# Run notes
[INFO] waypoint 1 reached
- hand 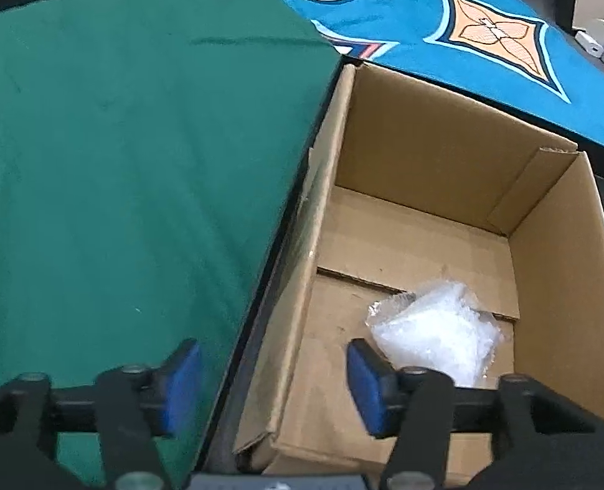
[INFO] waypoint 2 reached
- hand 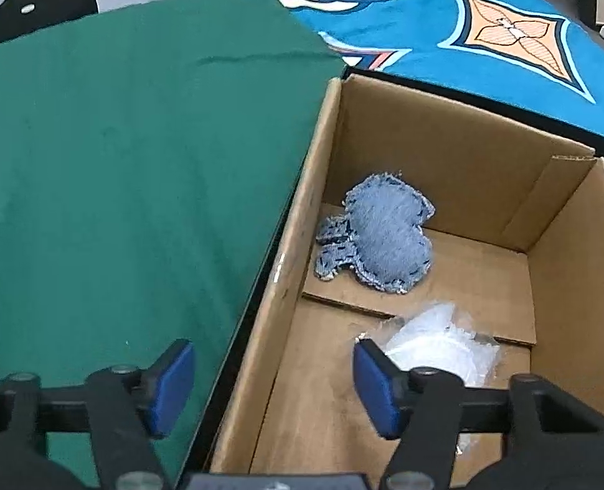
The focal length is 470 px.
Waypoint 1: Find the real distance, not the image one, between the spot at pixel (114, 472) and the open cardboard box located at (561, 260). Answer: 9.5 inches.
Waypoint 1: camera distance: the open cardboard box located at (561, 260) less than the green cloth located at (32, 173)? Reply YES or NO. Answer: YES.
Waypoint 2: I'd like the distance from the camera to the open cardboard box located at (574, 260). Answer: 8.3 inches.
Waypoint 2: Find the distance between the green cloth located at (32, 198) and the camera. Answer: 11.5 inches.
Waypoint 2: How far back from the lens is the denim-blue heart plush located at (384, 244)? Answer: 9.3 inches.
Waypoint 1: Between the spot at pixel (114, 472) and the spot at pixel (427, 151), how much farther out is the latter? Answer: 7.8 inches.
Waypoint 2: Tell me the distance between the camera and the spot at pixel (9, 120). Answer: 13.3 inches.
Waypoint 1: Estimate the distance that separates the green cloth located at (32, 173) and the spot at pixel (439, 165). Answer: 10.7 inches.
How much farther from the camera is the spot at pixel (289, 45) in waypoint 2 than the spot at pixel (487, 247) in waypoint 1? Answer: 4.7 inches.
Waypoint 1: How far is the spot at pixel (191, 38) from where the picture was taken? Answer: 15.4 inches.
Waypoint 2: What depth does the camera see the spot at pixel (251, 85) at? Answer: 14.6 inches.
